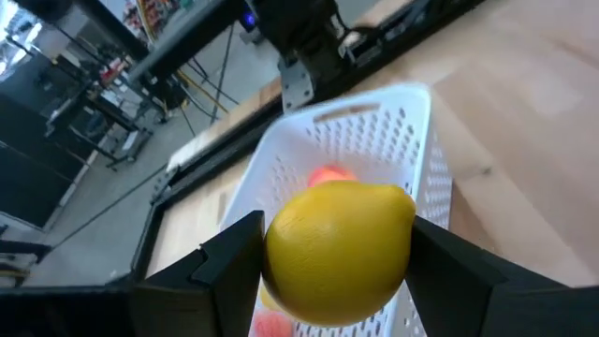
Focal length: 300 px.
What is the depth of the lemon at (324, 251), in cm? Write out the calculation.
Actual span ~ 4.4 cm
Endpoints: (266, 245), (407, 261)
Span in the image = sqrt((407 - 266)**2 + (261 - 245)**2) = 142 px
Distance from the camera = focal length * actual span / span in the image = 300 * 4.4 / 142 = 9.3 cm
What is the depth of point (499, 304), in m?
0.057
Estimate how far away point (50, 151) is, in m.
3.378
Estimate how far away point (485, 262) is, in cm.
6.8
